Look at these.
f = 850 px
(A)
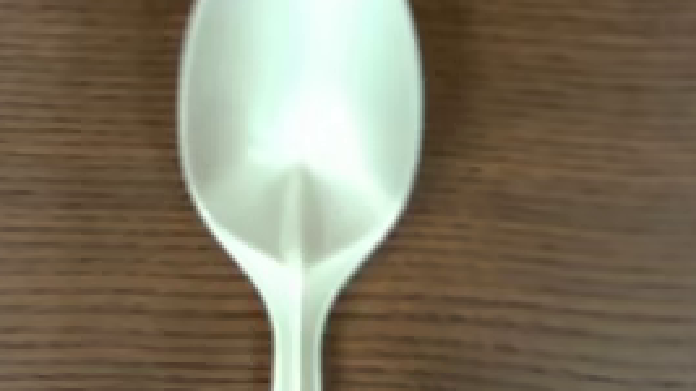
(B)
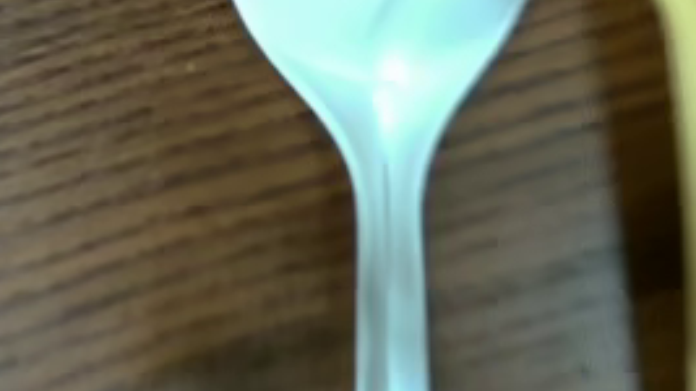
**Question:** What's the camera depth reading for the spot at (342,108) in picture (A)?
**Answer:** 5.1 inches

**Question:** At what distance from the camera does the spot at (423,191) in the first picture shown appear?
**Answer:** 5.7 inches

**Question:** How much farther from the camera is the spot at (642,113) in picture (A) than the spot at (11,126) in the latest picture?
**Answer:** 1.7 inches

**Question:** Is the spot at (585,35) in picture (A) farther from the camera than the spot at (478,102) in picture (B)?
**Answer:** yes

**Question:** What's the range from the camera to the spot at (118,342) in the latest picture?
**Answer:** 4.3 inches

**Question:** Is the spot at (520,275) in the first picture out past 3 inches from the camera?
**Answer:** yes

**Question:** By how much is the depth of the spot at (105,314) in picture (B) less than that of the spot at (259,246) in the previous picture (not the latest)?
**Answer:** 1.1 inches

